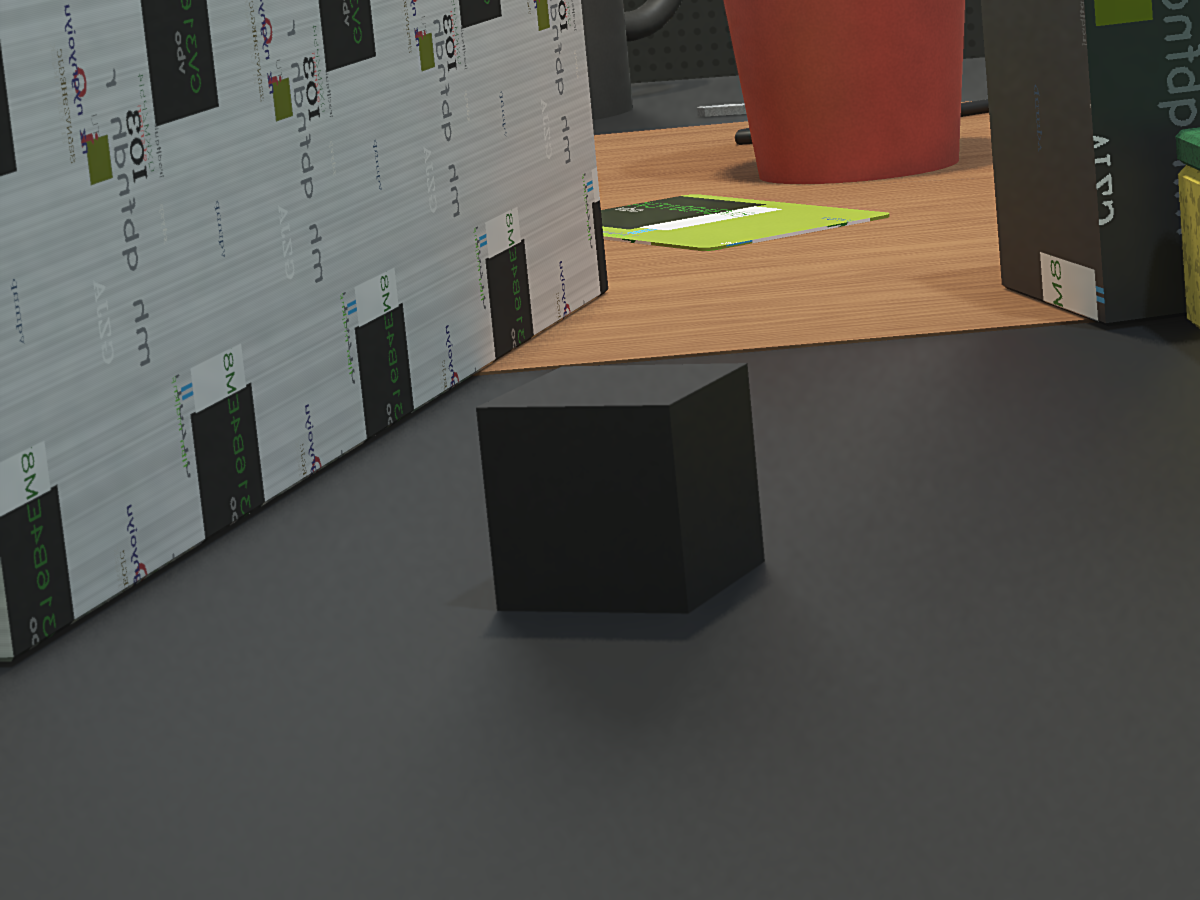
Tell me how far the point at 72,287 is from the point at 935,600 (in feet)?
0.43

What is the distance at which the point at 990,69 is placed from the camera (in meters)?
0.70

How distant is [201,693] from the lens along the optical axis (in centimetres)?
45.3

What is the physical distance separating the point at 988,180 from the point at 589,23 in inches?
10.51

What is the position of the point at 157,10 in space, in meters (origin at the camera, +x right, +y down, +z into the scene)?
(-0.067, -0.067, 0.529)

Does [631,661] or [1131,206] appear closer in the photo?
[631,661]

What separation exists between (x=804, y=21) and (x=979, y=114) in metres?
0.15

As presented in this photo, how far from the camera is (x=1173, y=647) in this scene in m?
0.43

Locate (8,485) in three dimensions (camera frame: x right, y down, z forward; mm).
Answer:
(-81, 5, 476)

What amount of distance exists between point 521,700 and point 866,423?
16.6 cm

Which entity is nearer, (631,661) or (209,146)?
(631,661)

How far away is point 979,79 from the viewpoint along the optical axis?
1.13 m

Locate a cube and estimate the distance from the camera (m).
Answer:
(621,488), 0.470 m

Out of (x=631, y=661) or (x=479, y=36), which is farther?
(x=479, y=36)

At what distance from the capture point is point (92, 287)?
0.50 m

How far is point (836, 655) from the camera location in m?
0.44

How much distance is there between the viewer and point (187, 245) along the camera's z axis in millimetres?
537

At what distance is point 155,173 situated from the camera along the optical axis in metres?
0.53
